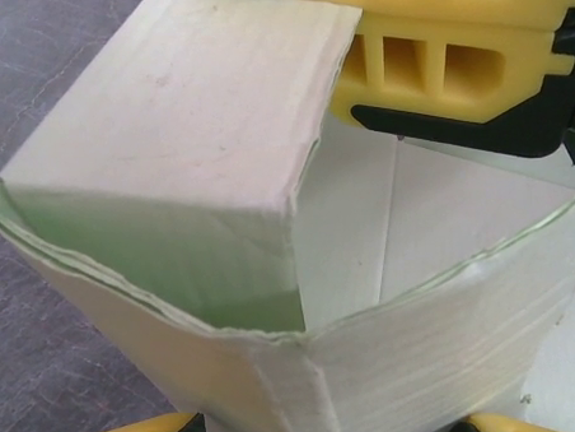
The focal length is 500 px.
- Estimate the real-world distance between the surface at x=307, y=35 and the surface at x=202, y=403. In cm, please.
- 6.3 centimeters
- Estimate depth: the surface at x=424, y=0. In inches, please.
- 3.0 inches
